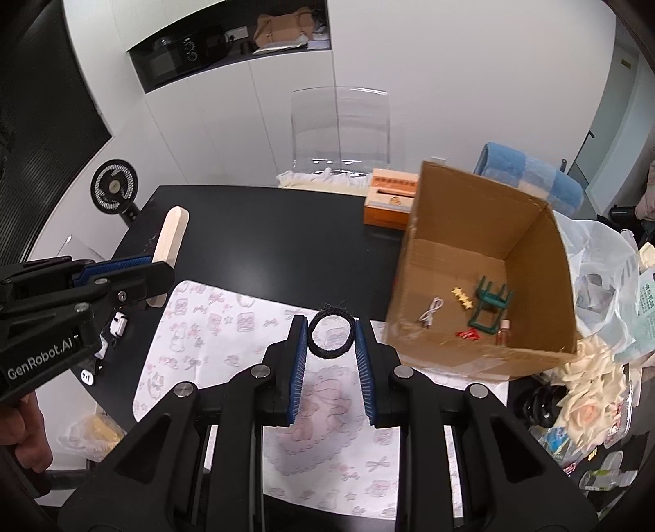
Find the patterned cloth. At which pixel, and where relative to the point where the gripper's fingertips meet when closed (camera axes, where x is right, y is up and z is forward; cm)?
(229, 327), offset (-20.7, -10.7, 35.8)

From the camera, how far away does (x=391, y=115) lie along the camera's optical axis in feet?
3.54

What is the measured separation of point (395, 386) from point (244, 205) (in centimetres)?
68.5

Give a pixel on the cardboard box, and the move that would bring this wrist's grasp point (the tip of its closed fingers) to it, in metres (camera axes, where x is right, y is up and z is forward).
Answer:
(532, 262), offset (0.390, 0.031, 0.238)

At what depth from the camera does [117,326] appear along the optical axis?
47.1 cm

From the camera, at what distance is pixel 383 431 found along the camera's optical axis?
1.178ft

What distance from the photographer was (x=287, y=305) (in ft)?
1.65

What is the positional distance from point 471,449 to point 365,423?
0.40m

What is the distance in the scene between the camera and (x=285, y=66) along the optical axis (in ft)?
3.08

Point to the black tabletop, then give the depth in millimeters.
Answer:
(266, 245), 592 millimeters

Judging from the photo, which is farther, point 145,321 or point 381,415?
point 145,321

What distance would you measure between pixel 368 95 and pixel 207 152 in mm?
1152

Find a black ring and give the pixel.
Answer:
(330, 332)

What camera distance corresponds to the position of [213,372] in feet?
1.43

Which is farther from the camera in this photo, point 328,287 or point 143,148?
point 143,148

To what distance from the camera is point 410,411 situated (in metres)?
0.06

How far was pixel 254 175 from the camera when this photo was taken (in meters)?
1.62

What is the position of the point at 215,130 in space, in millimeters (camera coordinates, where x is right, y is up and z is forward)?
(-708, 803, 1316)

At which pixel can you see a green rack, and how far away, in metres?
(489, 305), 0.445 metres

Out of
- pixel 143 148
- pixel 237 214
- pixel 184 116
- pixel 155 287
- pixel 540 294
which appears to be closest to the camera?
pixel 155 287

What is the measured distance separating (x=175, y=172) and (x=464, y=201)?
200.0cm

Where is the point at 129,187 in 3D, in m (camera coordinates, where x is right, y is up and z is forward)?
(-0.831, 0.300, 0.784)
